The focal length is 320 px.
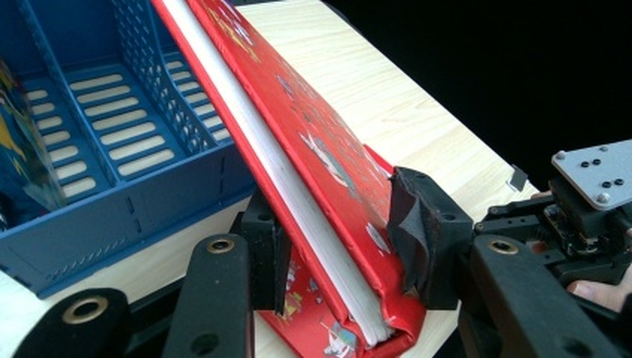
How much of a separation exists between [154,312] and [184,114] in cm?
29.1

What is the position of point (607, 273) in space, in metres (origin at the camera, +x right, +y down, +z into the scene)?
(0.205, 0.067, 0.225)

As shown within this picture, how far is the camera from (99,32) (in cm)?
38.6

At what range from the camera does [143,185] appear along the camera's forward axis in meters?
0.245

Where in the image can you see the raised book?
(312, 155)

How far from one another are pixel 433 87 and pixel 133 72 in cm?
114.7

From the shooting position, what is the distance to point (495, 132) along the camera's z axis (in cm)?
110.7

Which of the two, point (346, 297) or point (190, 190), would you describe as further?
point (190, 190)

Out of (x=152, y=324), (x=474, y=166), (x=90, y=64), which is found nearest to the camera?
(x=152, y=324)

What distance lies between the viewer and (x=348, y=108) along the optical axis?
49.7 centimetres

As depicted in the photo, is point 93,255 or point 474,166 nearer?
point 93,255

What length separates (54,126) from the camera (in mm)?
349

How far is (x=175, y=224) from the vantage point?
0.319 m

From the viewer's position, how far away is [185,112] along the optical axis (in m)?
0.315

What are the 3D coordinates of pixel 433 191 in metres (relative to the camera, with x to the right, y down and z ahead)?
(0.033, 0.004, 0.090)

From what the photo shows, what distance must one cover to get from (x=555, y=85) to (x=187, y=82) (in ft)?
3.180

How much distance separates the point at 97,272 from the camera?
28.3 cm

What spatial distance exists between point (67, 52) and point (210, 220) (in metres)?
0.275
